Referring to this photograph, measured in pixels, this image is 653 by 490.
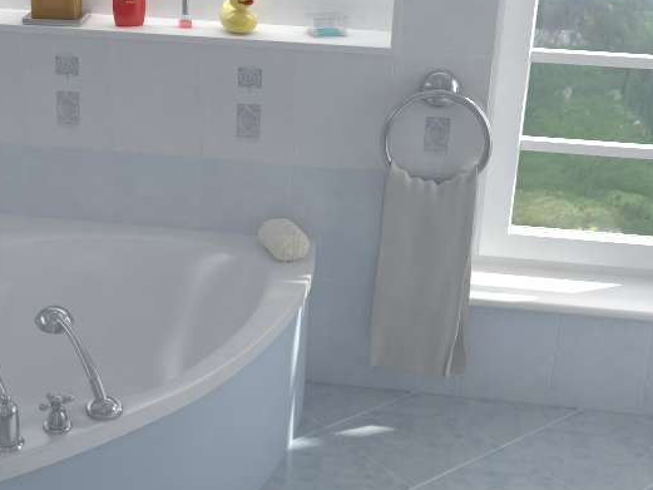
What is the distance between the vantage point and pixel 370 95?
2.95 meters

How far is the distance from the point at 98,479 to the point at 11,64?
1.29 metres

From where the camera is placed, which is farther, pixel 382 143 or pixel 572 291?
pixel 572 291

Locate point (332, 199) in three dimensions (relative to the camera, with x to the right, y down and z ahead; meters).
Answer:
(0.02, -0.12, 3.07)

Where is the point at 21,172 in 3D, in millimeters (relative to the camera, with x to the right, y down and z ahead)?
(-867, -206, 3109)

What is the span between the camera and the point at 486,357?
10.5 feet

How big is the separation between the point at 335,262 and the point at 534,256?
1.96 feet

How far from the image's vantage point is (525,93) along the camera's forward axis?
3112 mm

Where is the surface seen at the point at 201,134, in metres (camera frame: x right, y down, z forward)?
(-0.34, -0.30, 3.02)

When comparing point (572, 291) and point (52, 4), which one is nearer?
point (52, 4)

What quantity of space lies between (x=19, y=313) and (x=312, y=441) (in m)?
0.86

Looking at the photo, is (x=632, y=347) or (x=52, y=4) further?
(x=632, y=347)

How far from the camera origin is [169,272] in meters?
3.07

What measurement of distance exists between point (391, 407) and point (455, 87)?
927mm

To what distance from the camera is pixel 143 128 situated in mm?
3029

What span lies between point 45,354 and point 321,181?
2.94ft

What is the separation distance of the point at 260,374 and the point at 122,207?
0.77 meters

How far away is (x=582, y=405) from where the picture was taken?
325 cm

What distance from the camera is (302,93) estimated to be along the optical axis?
2956 millimetres

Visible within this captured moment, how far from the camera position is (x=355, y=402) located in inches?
126

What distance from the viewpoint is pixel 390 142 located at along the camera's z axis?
2990mm
